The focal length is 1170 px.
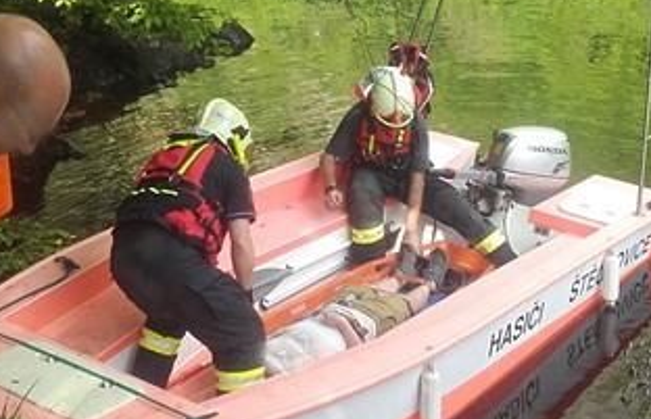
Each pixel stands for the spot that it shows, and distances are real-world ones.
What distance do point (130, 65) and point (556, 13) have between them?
18.3 feet

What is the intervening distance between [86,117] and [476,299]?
607 cm

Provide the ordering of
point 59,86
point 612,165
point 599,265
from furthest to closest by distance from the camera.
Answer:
point 612,165
point 599,265
point 59,86

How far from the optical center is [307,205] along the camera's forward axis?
7.44 meters

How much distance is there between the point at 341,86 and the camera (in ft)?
39.6

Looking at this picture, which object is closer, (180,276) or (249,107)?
(180,276)

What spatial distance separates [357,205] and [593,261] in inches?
55.8

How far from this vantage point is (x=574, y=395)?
6.78 metres

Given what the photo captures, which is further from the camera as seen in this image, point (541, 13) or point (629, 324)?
point (541, 13)

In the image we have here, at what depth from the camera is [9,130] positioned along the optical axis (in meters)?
2.09

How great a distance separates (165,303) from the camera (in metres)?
5.08

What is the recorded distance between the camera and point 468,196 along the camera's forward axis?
7.84 meters

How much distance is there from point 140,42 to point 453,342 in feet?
24.6

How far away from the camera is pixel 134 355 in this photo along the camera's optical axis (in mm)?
5494

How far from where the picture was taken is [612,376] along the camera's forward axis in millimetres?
6942

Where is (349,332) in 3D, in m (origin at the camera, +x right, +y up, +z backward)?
(0.12, -0.60, -5.75)

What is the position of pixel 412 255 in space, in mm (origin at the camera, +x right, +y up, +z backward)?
(514, -273, -7005)

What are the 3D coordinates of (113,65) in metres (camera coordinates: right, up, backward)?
(-2.20, 1.49, -12.09)

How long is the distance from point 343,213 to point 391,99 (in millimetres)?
897

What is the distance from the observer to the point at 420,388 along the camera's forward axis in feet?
17.5

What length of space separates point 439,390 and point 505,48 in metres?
8.46

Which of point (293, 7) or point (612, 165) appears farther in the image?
point (293, 7)

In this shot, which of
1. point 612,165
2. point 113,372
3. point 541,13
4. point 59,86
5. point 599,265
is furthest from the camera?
point 541,13
